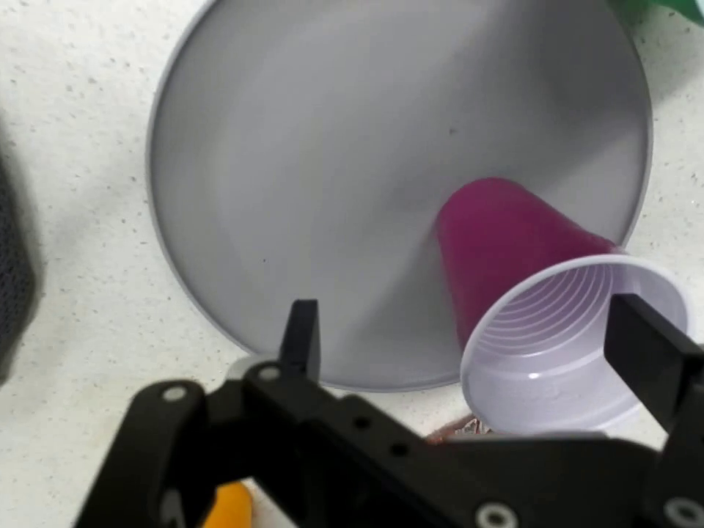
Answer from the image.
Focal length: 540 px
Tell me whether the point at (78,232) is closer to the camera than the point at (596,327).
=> no
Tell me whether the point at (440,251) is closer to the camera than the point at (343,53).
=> no
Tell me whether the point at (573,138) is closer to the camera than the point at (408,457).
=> no
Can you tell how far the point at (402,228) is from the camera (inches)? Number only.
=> 12.1
